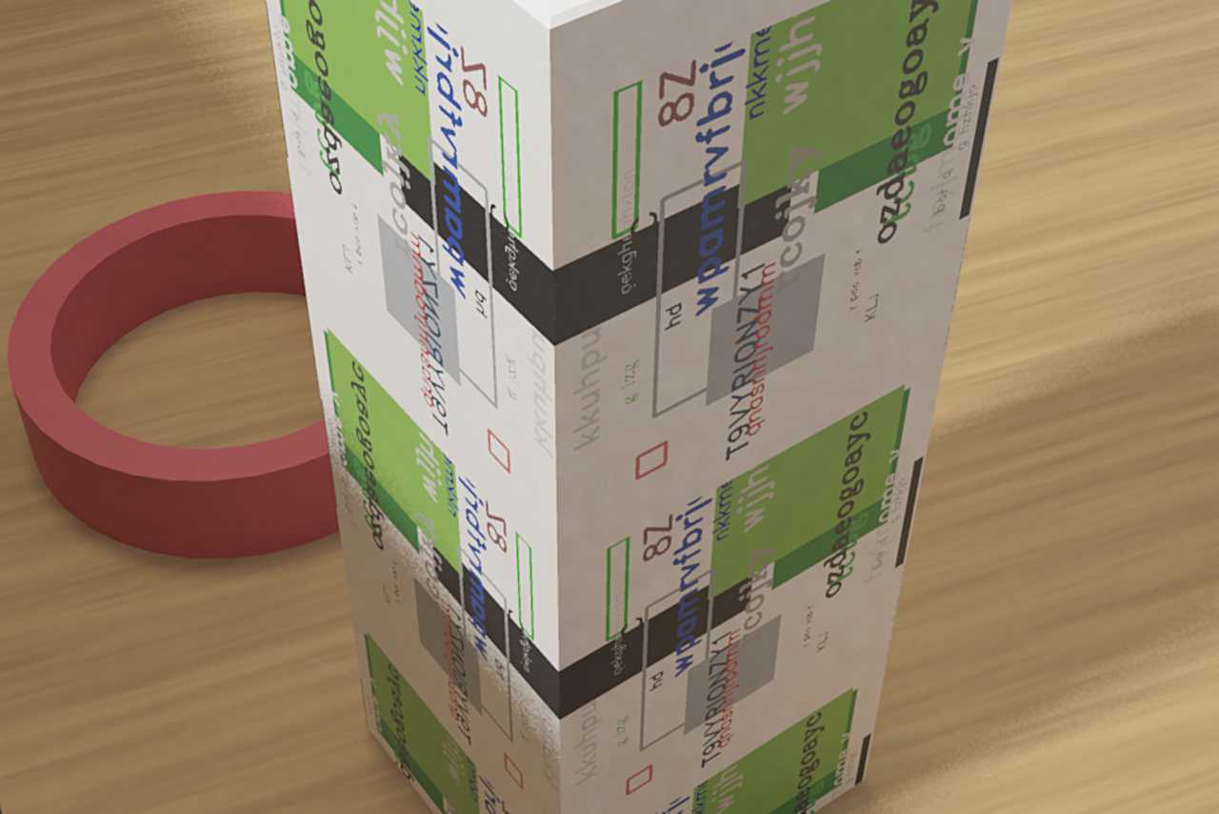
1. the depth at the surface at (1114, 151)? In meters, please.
Around 0.49 meters
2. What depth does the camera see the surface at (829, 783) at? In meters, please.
Around 0.34 meters
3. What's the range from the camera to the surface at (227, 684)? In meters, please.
Around 0.36 meters
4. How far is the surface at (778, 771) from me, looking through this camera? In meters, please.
Around 0.32 meters
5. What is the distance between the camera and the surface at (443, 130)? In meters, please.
Around 0.21 meters
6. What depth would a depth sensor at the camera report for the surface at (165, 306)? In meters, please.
Around 0.44 meters
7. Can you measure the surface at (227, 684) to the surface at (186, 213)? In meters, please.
Around 0.12 meters
